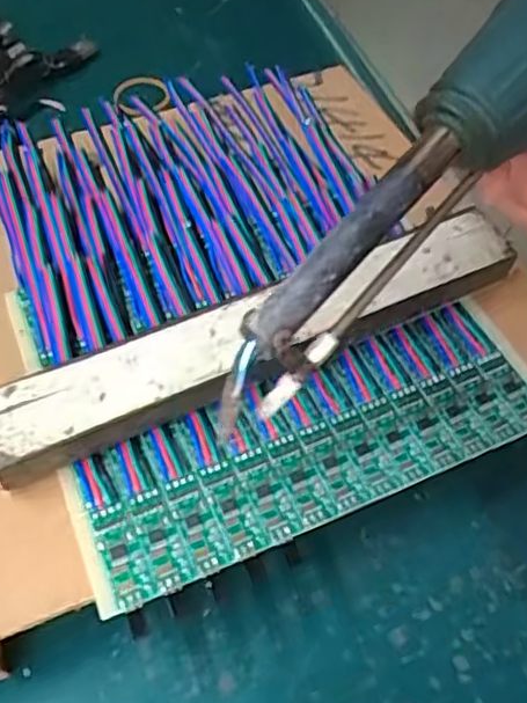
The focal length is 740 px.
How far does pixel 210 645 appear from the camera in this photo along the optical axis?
0.250 m

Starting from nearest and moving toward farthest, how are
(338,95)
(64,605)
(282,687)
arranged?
(64,605), (282,687), (338,95)

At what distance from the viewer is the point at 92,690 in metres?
0.242

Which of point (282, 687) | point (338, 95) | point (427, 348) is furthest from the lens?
point (338, 95)

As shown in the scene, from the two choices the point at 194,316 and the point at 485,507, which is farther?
the point at 485,507

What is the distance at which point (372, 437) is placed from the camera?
25.4 cm

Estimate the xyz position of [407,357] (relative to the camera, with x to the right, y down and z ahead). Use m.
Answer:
(0.052, 0.002, 0.274)

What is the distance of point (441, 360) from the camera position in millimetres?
273

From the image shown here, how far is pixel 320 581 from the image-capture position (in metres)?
0.263

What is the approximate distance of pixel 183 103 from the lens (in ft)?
1.173

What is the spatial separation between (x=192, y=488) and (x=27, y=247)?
0.120 meters

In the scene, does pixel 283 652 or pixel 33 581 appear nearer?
pixel 33 581

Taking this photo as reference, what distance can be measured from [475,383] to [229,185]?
13.2 centimetres

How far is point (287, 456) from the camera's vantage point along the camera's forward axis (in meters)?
0.249

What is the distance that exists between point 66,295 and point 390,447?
13.1 centimetres

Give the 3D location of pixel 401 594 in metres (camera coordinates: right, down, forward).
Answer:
(0.046, 0.082, 0.261)

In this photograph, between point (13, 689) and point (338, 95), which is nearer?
point (13, 689)

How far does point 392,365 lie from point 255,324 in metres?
0.085

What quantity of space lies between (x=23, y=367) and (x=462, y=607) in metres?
0.173

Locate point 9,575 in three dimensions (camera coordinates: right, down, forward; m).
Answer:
(-0.075, 0.066, 0.226)

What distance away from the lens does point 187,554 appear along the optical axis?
0.230m

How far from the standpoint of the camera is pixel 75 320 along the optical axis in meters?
0.275
